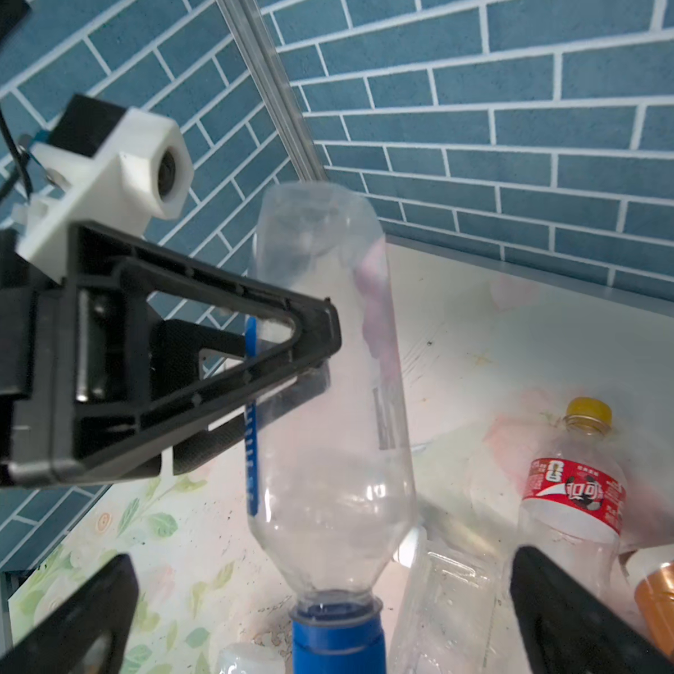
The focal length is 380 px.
Relative to the end effector, the yellow cap located at x=588, y=408 falls on the right.
Distance from the claw tips to the blue-and-white label located at x=248, y=438 is estimated at 0.044 m.
In the gripper's forward direction, the gap from the tips to the yellow cap located at x=588, y=408 measures 0.192 m.
